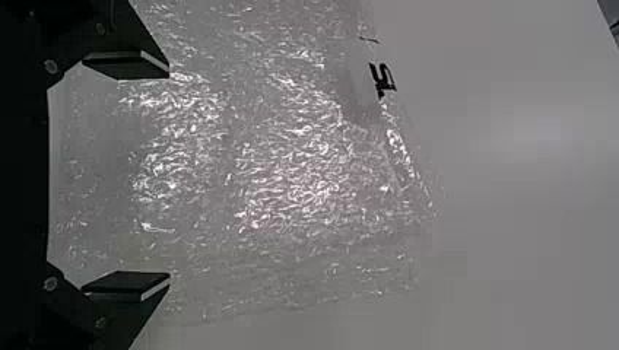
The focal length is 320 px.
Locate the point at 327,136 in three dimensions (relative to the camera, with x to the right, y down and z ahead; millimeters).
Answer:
(10, -29, 252)

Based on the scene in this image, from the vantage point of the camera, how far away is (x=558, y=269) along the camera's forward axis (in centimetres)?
27.5

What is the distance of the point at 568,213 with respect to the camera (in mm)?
294

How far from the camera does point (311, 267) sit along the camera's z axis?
0.223 meters

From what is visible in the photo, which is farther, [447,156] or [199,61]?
[447,156]

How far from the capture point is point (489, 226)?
269 millimetres

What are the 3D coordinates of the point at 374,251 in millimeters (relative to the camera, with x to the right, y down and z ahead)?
(45, 59, 238)

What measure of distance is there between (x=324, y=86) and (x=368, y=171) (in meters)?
0.079

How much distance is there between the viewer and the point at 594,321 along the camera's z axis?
0.269 meters

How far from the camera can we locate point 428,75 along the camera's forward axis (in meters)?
0.296

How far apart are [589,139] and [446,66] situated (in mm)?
174

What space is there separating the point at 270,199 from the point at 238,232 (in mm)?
32

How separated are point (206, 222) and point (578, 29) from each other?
1.528ft

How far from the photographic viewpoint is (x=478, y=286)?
9.86 inches

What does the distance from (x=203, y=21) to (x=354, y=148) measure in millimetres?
155

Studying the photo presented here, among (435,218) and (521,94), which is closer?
(435,218)

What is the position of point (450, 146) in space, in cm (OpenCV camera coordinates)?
(12.1, -2.4, 28.1)

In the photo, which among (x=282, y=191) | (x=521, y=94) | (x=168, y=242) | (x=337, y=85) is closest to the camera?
(x=168, y=242)

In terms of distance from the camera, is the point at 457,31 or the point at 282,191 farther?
the point at 457,31

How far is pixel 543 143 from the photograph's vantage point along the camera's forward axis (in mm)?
311

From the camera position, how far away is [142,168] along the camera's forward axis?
0.207 m

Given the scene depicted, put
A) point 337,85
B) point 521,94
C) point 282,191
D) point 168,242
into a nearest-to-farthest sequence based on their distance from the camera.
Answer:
1. point 168,242
2. point 282,191
3. point 337,85
4. point 521,94

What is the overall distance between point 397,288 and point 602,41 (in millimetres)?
399
